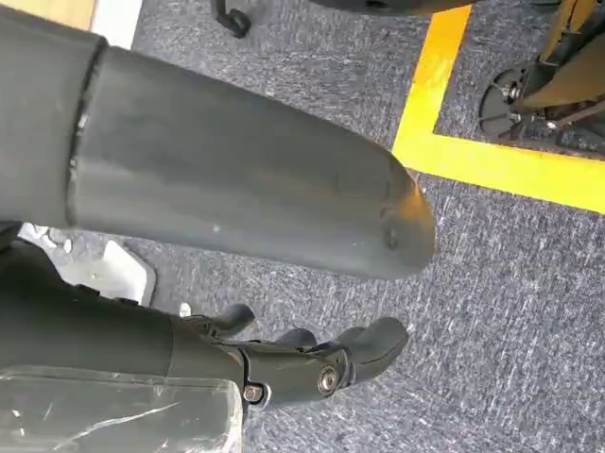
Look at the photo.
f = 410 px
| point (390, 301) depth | 65 cm |
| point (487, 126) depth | 56 cm |
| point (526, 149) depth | 54 cm |
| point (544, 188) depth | 52 cm |
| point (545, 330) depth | 51 cm |
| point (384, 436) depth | 64 cm |
